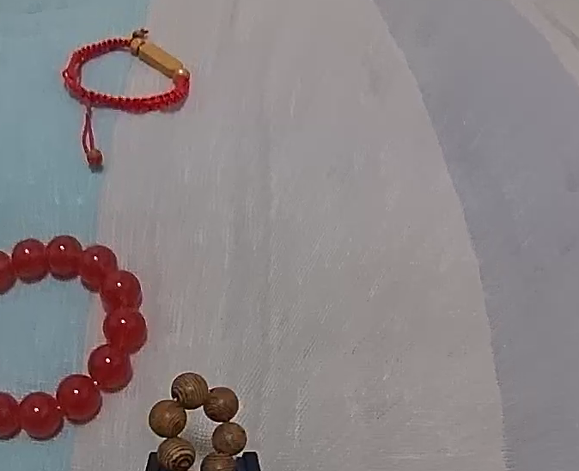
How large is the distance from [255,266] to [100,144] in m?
0.088

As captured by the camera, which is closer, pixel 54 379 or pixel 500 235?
pixel 54 379

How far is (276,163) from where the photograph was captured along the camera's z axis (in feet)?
0.709

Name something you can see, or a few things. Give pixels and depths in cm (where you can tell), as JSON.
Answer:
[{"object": "striped bed sheet", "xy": [452, 297], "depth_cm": 18.9}, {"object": "red bead bracelet", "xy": [41, 338]}, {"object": "wooden bead bracelet", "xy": [204, 461]}]

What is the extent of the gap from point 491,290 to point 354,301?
0.190 ft

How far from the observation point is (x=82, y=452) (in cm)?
13.6

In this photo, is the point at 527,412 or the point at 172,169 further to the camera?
the point at 172,169

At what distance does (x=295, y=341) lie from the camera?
168 millimetres

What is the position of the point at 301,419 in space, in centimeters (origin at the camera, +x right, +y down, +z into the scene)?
(0.5, 5.5, 15.2)

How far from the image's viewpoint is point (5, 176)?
197 mm

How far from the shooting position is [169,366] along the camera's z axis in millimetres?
157

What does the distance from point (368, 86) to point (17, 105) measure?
173 mm

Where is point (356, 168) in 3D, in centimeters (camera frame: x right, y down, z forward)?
(2.9, -2.8, 22.1)

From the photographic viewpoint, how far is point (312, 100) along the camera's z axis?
0.815ft

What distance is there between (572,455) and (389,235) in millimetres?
107

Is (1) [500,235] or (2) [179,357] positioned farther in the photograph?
(1) [500,235]

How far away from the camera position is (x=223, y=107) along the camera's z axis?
0.236 metres

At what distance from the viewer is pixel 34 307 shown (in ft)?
0.538
